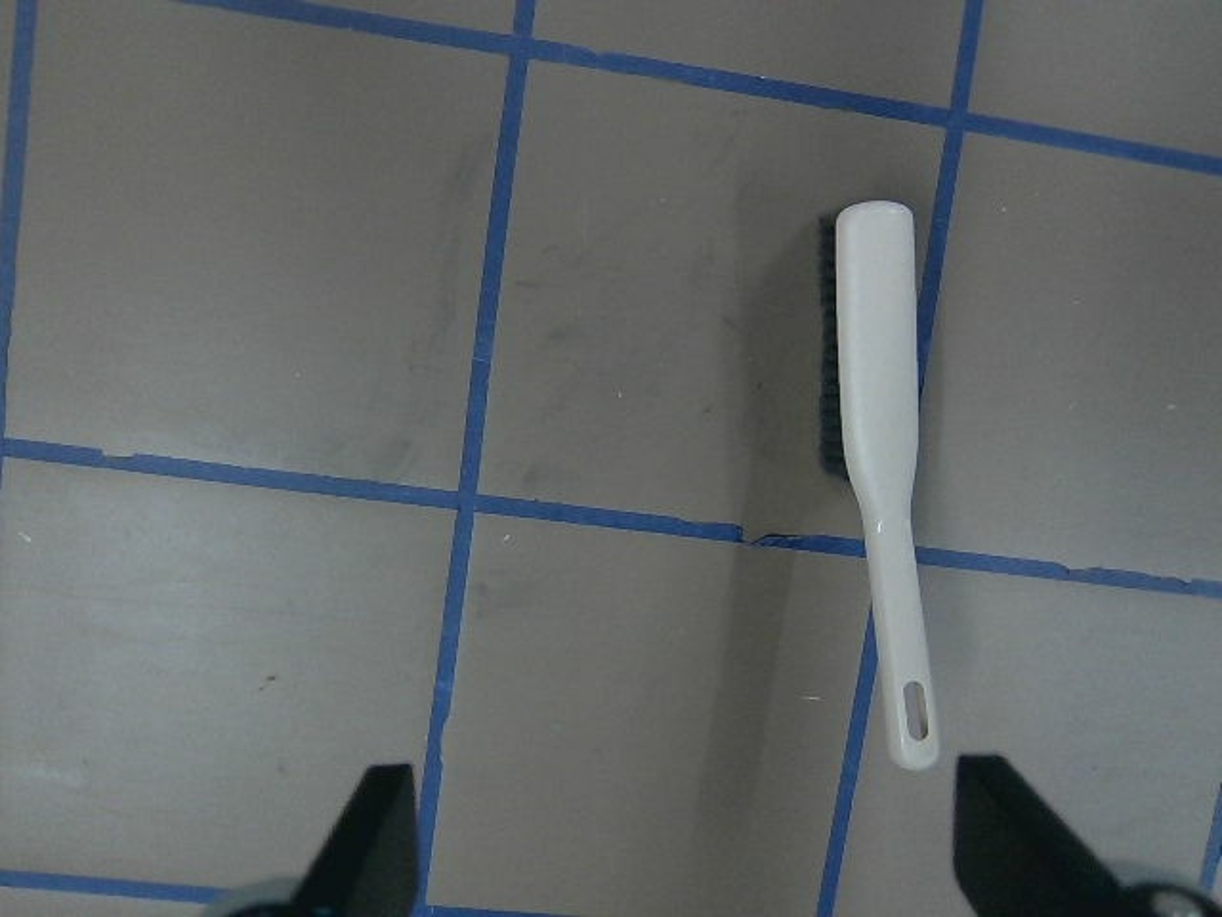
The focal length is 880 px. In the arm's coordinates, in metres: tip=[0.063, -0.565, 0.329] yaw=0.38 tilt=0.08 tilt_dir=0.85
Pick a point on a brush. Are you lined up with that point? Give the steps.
Brush: pixel (867, 405)
Where the gripper would land: (594, 532)
Offset right in the image ≈ 0.135 m
Offset up in the image ≈ 0.068 m
Image right, in the arm's axes = (cos(yaw), sin(yaw)) = (cos(0.38), sin(0.38)) = (0.929, 0.371)
Image up, in the arm's axes = (-sin(yaw), cos(yaw)) = (-0.371, 0.929)
Move = offset right * image right + offset up * image up = 0.135 * (0.929, 0.371) + 0.068 * (-0.371, 0.929) = (0.100, 0.113) m
Goal = tip + move = (0.063, -0.565) + (0.100, 0.113) = (0.163, -0.452) m
Length of the move = sqrt(0.100^2 + 0.113^2) = 0.151 m
Lined up (within 0.02 m)? 0.151 >= 0.02, so no
